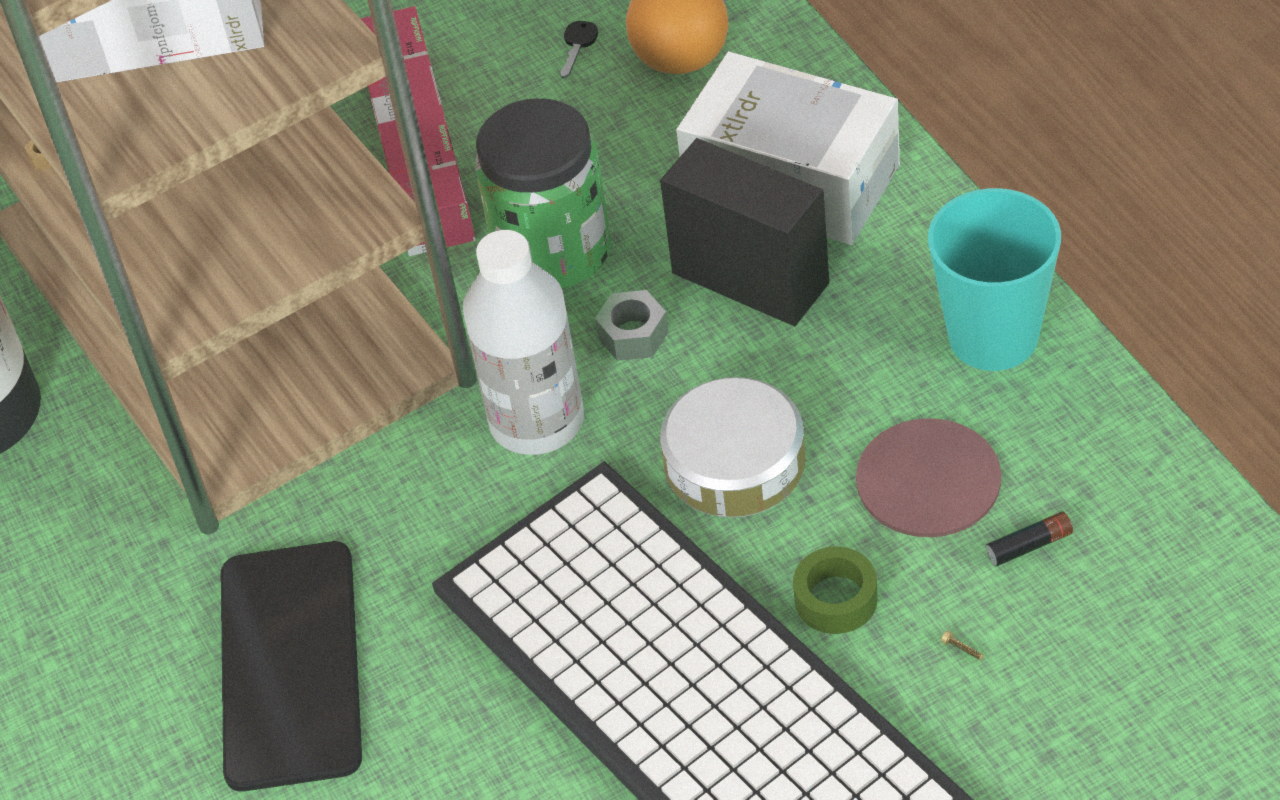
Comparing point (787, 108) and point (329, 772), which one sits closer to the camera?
point (329, 772)

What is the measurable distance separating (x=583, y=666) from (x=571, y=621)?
0.030m

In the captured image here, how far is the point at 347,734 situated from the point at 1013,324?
46.0 cm

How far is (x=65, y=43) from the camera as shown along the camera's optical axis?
56.82 inches

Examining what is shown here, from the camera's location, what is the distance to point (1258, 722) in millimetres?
1463

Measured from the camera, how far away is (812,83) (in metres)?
1.719

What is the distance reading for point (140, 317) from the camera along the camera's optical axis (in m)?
1.466

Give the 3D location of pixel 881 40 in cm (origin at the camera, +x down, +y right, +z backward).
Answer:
(-39.4, 26.5, -293.9)

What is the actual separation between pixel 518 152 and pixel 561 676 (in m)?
0.338

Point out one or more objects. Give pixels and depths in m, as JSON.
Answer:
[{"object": "coaster", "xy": [928, 477], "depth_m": 1.585}, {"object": "battery", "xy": [1029, 538], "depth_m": 1.539}]

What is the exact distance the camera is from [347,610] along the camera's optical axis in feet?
5.117

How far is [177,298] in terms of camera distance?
1.537m

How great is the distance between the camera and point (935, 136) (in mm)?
2840

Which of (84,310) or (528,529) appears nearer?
(528,529)

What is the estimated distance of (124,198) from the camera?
1411mm

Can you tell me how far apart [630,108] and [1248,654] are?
0.578 meters

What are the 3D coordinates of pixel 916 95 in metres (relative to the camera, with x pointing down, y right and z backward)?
(-0.327, 0.297, -2.881)

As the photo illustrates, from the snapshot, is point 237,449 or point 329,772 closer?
point 329,772
